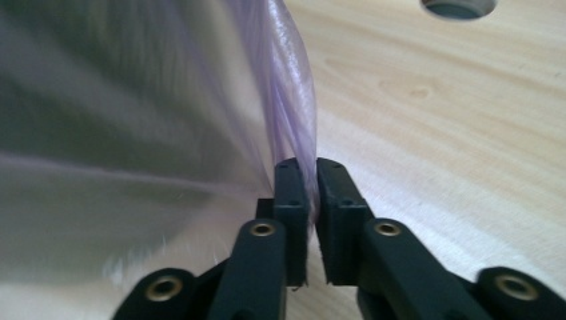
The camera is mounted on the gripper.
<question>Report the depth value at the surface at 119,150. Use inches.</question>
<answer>Around 6.5 inches.</answer>
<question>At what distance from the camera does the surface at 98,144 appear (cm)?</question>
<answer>Around 16.9 centimeters.</answer>
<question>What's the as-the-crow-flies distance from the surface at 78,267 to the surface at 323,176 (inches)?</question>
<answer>Around 5.1 inches.</answer>
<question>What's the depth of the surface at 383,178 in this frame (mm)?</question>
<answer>Around 145 millimeters.</answer>
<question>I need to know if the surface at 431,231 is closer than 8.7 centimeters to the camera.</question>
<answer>No.</answer>
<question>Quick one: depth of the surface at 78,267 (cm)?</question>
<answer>Around 13.9 centimeters.</answer>
